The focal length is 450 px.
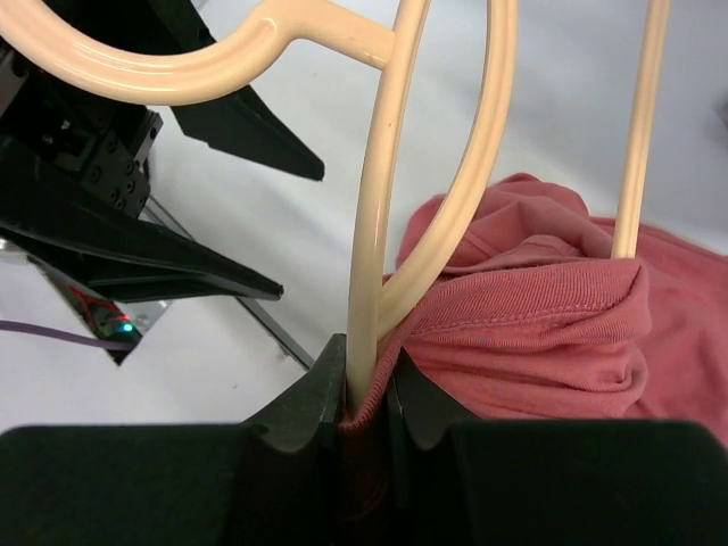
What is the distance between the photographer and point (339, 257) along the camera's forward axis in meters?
0.416

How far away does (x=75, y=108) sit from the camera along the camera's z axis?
0.524 feet

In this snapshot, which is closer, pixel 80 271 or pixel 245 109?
pixel 80 271

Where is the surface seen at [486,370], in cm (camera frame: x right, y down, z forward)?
(3.9, 3.1, 15.2)

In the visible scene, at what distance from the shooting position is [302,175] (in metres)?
0.235

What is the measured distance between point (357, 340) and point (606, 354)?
0.306 ft

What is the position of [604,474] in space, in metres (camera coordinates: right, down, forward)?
(0.017, 0.014, 0.032)

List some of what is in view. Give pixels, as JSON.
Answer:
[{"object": "hanger", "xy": [374, 226]}]

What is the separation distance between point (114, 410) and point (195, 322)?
11.7 centimetres

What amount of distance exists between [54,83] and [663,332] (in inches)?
12.83

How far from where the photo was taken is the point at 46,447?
33 millimetres

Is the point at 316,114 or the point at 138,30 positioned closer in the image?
the point at 138,30

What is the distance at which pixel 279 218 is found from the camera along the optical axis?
437 mm

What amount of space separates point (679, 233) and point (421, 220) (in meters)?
0.208

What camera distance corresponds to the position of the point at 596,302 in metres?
0.148

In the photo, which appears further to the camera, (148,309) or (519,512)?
(148,309)

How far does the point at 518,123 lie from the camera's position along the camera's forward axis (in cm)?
40.3

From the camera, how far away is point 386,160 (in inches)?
3.91
